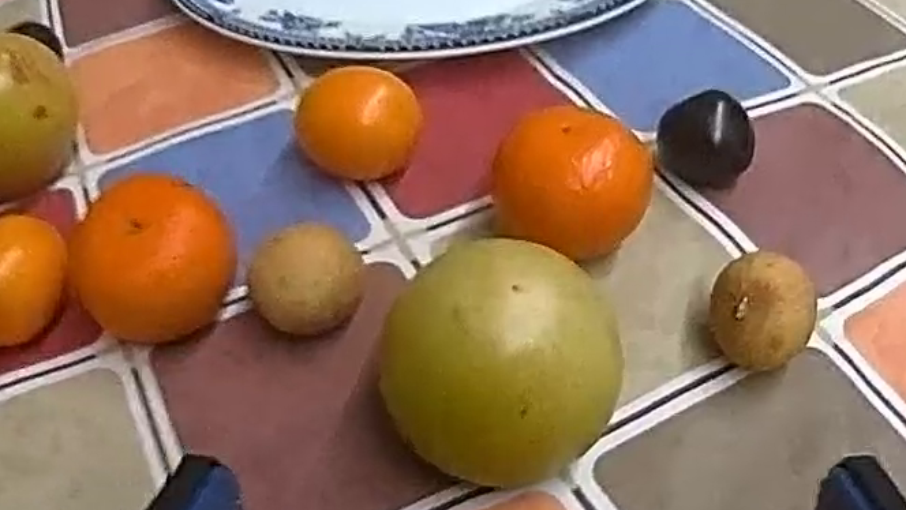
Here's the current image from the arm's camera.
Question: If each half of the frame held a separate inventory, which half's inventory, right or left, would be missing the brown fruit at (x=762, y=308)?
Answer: left

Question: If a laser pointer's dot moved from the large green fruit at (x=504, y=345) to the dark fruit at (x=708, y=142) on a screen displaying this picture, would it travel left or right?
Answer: right

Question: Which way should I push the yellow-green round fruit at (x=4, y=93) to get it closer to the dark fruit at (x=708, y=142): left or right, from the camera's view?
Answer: right

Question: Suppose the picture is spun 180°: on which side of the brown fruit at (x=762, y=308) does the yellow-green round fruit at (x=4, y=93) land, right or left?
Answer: right

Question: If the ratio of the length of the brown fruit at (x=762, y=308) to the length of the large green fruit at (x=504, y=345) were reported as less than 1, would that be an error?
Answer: no

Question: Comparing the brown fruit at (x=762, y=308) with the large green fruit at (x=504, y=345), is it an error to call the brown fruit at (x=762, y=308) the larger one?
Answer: yes

